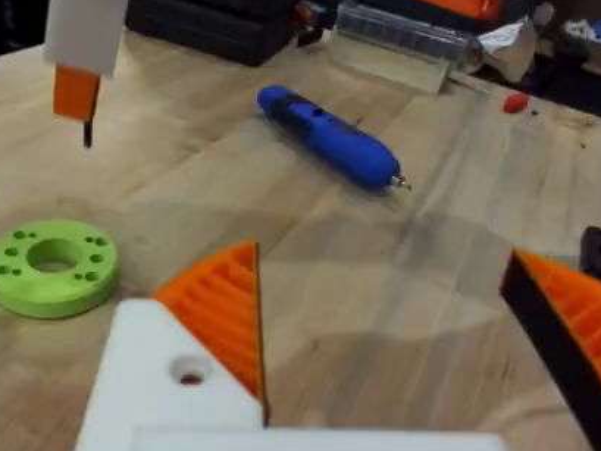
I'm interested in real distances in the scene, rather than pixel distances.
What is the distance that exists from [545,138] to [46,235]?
0.67 meters

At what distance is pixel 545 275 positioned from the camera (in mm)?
176

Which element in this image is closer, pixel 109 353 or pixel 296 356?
pixel 109 353

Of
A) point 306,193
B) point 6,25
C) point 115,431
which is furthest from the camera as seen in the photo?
point 6,25

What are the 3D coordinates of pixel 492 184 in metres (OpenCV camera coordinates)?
(0.219, -0.047, 0.633)

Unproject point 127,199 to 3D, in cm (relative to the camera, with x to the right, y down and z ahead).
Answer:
(-15.4, -2.4, 46.6)

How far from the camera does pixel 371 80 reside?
0.83 meters

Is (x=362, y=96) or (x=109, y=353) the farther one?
(x=362, y=96)

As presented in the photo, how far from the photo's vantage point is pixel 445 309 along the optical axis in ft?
1.43

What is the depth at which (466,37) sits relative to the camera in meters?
0.80

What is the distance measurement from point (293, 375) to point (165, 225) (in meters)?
0.18

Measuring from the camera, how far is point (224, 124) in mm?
620

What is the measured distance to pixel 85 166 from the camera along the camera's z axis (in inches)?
19.43

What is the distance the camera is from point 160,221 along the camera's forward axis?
45.1 cm

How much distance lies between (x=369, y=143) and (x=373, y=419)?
29.9 cm

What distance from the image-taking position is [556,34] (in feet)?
5.45

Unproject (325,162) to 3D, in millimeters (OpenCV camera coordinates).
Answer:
(27, -69, 594)

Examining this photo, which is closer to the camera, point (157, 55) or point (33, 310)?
point (33, 310)

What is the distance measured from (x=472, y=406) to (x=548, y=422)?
5.2 centimetres

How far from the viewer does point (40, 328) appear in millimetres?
334

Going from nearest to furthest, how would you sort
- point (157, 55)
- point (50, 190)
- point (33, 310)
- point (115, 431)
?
point (115, 431)
point (33, 310)
point (50, 190)
point (157, 55)

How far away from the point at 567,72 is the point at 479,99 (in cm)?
94.1

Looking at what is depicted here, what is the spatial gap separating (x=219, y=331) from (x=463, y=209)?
46.5cm
